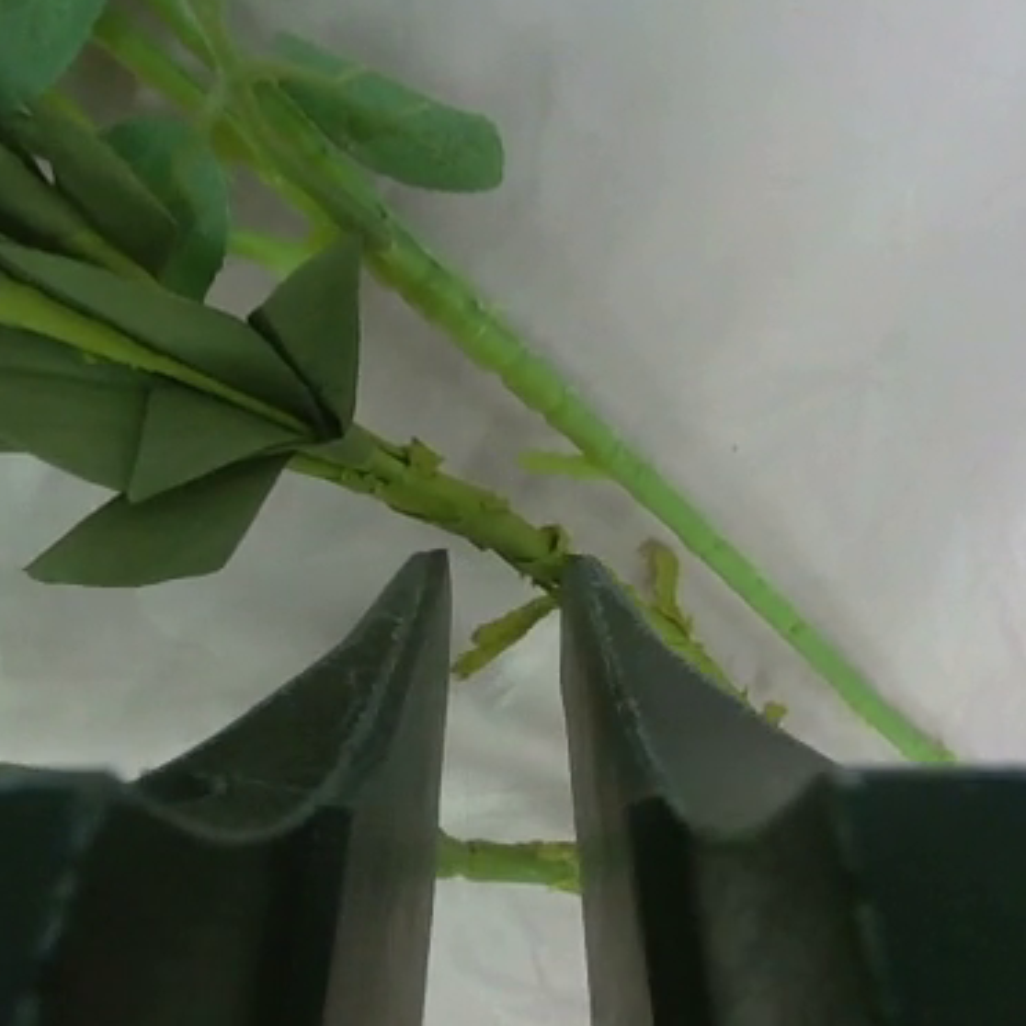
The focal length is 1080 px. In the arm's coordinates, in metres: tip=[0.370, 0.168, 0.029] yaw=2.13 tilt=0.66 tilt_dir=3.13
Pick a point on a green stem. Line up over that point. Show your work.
Green stem: at (470, 508)
Spot straight below the gripper: (489, 566)
Offset right in the image ≈ -0.004 m
Offset up in the image ≈ 0.011 m
Image right, in the arm's axes = (cos(yaw), sin(yaw)) = (cos(2.13), sin(2.13)) = (-0.531, 0.848)
Image up, in the arm's axes = (-sin(yaw), cos(yaw)) = (-0.848, -0.531)
Move = offset right × image right + offset up × image up = -0.004 × (-0.531, 0.848) + 0.011 × (-0.848, -0.531) = (-0.007, -0.009) m
New position = tip + move = (0.370, 0.168) + (-0.007, -0.009) = (0.363, 0.159) m
Distance to move = √((-0.007)² + (-0.009)²) = 0.011 m
Lined up before moving (within 0.02 m)? 0.011 < 0.02, so yes
